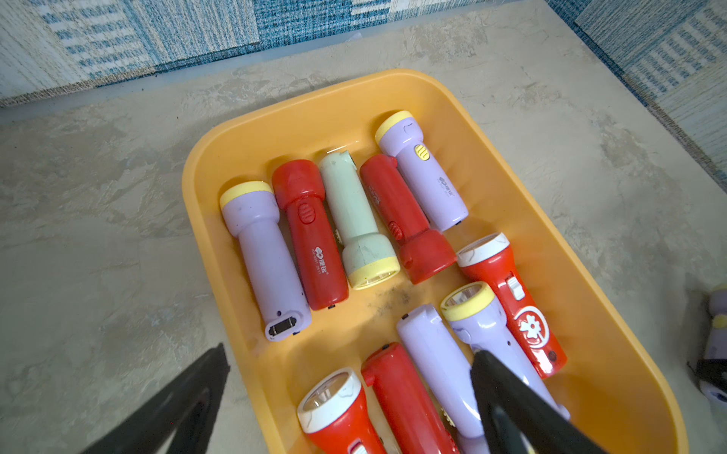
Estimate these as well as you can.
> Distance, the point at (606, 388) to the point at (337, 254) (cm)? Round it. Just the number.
24
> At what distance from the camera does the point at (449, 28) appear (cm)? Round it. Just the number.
39
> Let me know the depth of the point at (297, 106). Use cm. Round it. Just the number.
21
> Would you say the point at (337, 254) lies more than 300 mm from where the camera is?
No.
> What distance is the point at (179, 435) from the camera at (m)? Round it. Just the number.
0.08
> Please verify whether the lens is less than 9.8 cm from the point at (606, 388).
No.
